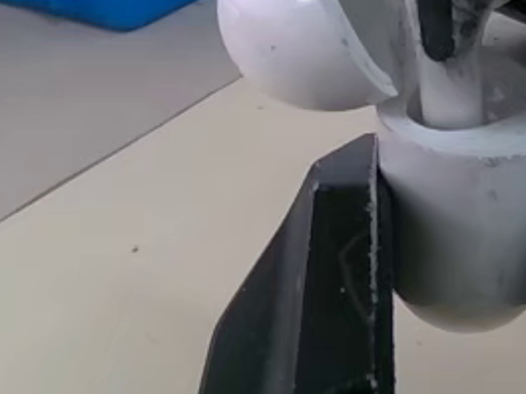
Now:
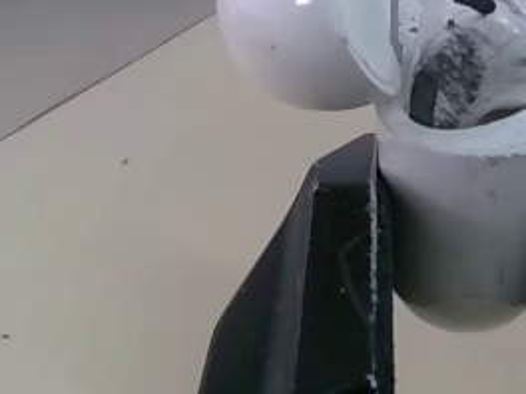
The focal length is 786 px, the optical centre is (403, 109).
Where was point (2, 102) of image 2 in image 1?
[8, 174]
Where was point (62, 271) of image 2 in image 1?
[65, 375]
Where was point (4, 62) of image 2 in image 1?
[12, 129]
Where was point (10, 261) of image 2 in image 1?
[11, 361]
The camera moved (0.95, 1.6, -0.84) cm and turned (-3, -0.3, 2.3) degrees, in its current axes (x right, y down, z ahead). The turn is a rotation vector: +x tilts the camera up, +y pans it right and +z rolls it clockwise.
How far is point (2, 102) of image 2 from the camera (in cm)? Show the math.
Same point in image 1: (8, 174)
Lens distortion: small
With the camera's turn undone = (8, 174) rotated by (3, 0.3, -2.3) degrees = (17, 148)
Shift in y = 148 − 102 = 46 px
Pixels from centre = 148 − 109 = 39 px
Depth = (focal length × move down − pixels from centre × move ahead) / shift = (786 × 1.6 − 39 × (-0.84)) / 46 = (1257.6 − (-32.76)) / 46 = 1290.36 / 46 = 28.1 cm
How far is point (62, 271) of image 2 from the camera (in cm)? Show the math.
Same point in image 1: (65, 375)
Lens distortion: small
With the camera's turn undone = (65, 375) rotated by (3, 0.3, -2.3) degrees = (85, 342)
Shift in y = 342 − 271 = 71 px
Pixels from centre = 342 − 109 = 233 px
Depth = (focal length × move down − pixels from centre × move ahead) / shift = (786 × 1.6 − 233 × (-0.84)) / 71 = (1257.6 − (-195.72)) / 71 = 1453.32 / 71 = 20.5 cm
